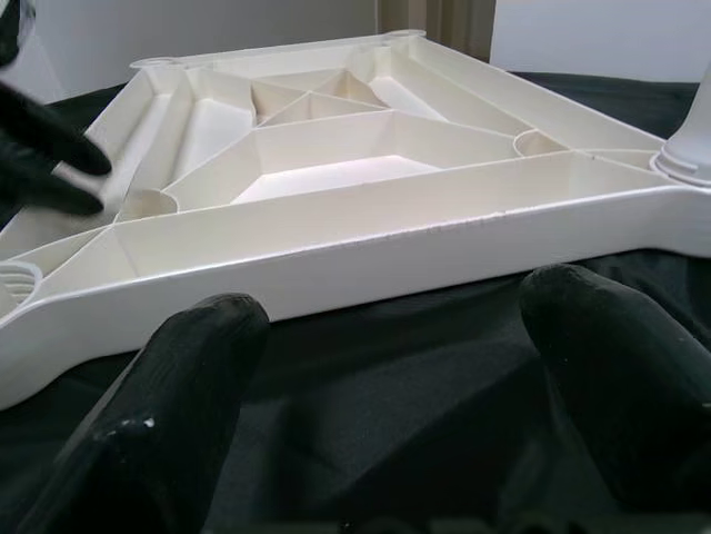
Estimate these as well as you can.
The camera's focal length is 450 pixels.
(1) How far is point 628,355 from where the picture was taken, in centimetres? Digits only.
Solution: 6.6
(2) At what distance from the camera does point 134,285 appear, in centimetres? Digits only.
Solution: 13.5
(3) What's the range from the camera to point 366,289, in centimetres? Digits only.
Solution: 16.7
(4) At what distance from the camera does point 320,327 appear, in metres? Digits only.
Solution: 0.167
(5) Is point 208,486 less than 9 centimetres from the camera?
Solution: Yes.
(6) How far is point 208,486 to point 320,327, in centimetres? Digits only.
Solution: 9.8
